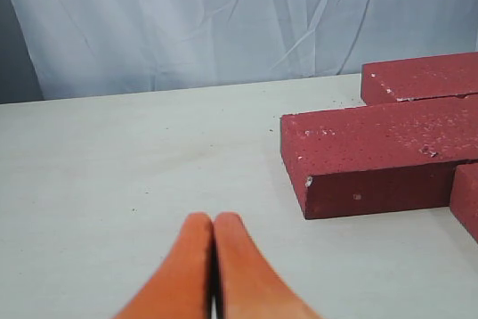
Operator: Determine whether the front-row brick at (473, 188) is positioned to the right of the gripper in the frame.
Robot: Yes.
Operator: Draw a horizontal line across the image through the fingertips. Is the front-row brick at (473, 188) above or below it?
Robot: Above.
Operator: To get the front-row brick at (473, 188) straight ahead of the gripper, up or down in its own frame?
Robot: Down.
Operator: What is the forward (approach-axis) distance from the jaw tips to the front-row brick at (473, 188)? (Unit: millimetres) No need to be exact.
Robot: Approximately 223 millimetres.
